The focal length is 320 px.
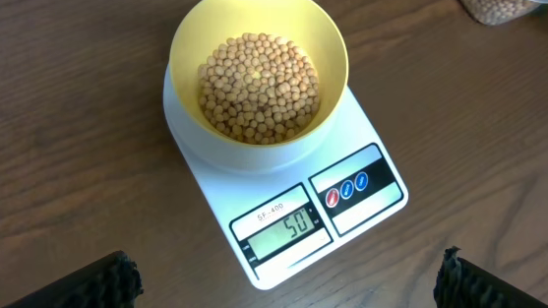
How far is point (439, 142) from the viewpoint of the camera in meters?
0.295

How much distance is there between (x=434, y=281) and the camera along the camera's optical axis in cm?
26.5

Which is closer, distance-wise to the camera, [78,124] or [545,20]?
[78,124]

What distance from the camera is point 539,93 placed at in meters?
0.312

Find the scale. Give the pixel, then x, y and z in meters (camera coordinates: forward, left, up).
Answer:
(297, 212), at (0.255, -0.019, -0.047)

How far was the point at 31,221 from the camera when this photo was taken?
0.262 meters

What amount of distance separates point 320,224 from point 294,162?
54 millimetres

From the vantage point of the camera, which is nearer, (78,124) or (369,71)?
(78,124)

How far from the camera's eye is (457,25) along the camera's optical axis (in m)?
0.325

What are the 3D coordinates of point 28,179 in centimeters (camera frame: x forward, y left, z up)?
(26.9, 20.2, -2.1)

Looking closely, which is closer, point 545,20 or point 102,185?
point 102,185

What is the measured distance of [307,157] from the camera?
0.854ft

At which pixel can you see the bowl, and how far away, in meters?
[258, 44], 0.256 meters

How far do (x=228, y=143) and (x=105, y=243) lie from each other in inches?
5.65

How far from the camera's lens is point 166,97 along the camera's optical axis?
0.844 ft

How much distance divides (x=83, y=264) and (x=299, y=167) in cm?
18.8

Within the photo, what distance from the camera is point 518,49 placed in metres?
0.322

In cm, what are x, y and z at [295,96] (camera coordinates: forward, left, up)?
(24.3, -1.7, 4.3)
